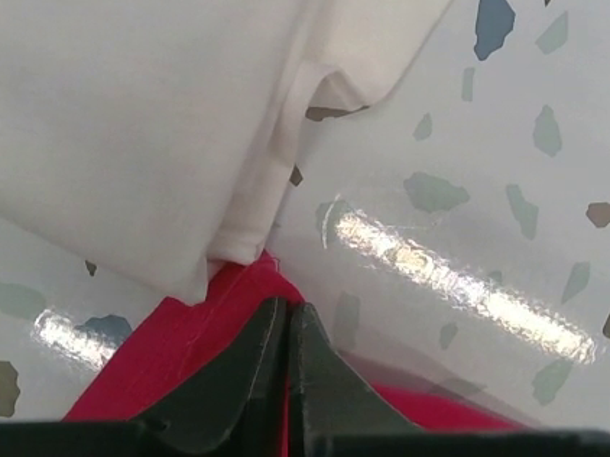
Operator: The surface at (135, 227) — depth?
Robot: Maybe 140 mm.
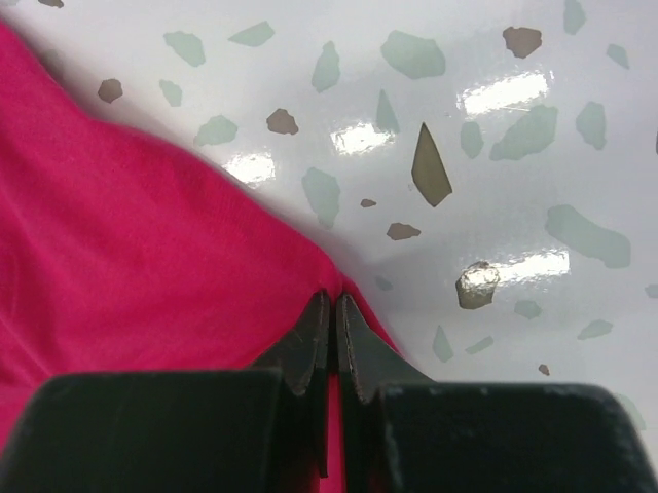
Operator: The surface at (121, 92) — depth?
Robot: Maybe 146 mm.
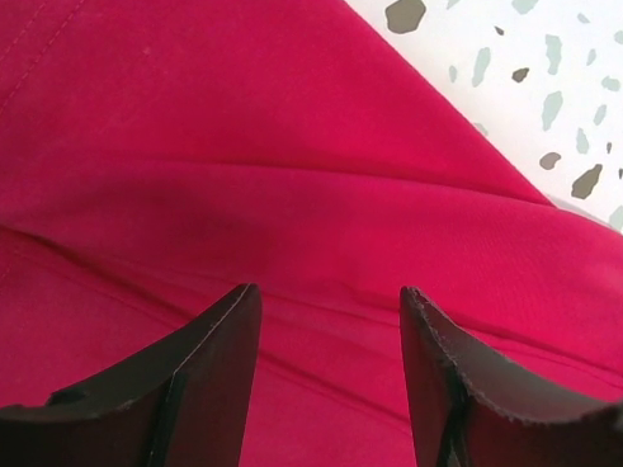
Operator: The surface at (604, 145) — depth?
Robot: Maybe 250 mm.
